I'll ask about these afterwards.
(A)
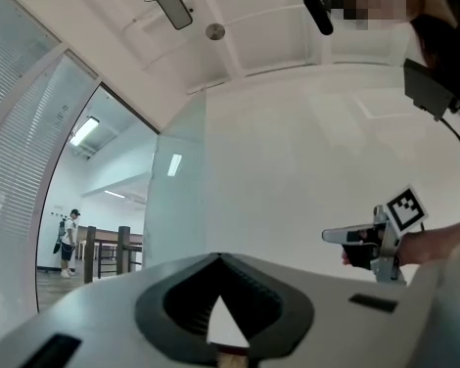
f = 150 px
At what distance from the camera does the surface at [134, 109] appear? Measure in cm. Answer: 127
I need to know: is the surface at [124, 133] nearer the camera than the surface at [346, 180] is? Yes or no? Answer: No
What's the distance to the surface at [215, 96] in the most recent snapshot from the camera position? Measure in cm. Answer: 210
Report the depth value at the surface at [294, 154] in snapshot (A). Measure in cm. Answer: 134
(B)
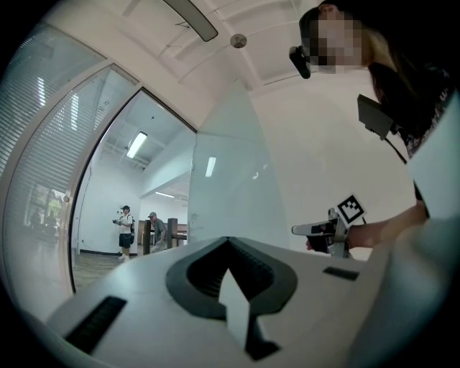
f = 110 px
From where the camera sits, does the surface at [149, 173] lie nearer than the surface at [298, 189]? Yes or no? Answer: No
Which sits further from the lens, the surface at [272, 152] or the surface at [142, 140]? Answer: surface at [142, 140]
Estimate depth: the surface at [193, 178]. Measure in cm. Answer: 104
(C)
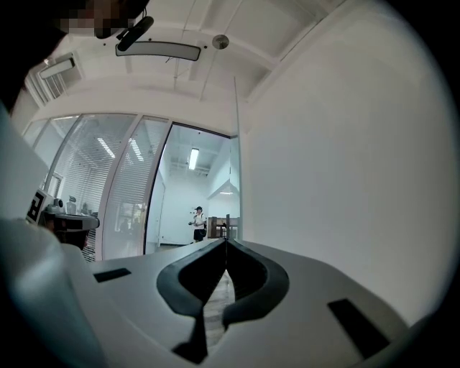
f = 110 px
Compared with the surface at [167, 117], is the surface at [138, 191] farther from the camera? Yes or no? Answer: No
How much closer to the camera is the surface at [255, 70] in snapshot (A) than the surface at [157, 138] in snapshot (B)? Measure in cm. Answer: 72
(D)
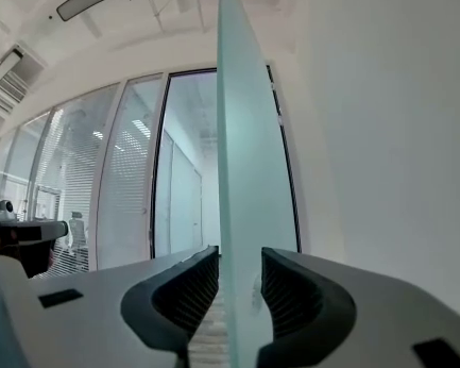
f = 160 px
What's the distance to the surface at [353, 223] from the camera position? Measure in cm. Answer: 74
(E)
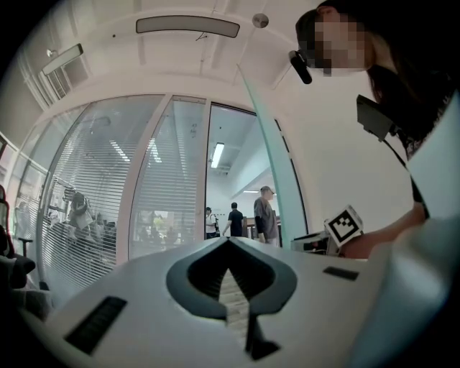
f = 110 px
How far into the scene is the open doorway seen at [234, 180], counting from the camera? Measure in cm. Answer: 423
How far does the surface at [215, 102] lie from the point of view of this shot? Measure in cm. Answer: 105
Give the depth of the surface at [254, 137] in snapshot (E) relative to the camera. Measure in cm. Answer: 276
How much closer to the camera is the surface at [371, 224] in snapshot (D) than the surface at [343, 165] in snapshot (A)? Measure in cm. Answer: 54
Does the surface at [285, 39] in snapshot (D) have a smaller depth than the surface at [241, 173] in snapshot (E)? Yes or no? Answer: Yes
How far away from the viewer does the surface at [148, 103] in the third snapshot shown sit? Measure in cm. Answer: 116
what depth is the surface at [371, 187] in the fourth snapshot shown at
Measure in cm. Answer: 61
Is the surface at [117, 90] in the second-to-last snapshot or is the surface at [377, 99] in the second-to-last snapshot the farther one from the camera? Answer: surface at [117, 90] in the second-to-last snapshot
